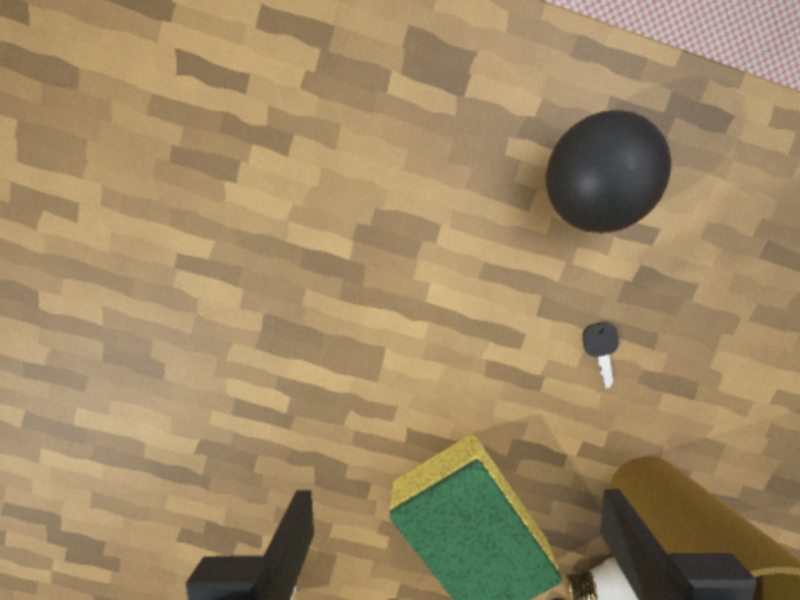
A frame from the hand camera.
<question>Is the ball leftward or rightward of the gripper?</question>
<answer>I'd say right.</answer>
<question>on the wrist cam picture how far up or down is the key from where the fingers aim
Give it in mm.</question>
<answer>Around 20 millimeters up, I think.</answer>
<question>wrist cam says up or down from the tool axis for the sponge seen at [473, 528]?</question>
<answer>Down.</answer>
